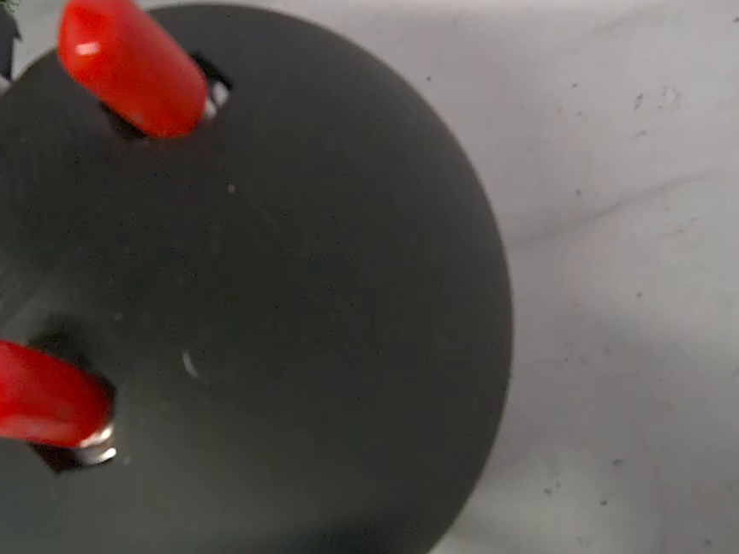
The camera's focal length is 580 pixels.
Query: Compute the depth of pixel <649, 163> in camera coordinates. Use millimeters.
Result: The estimated depth of pixel <649, 163> from the camera is 167 millimeters.
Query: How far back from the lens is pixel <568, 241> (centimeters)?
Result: The distance from the camera to pixel <568, 241> is 17 centimeters.
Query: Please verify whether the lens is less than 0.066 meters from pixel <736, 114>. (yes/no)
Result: no
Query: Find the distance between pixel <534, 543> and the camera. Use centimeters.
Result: Looking through the camera, pixel <534, 543> is about 15 centimeters away.
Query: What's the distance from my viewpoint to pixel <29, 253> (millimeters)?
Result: From where the picture was taken, pixel <29, 253> is about 77 millimeters away.
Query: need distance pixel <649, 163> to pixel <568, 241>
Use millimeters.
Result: The segment joining pixel <649, 163> and pixel <568, 241> has a length of 25 millimeters.
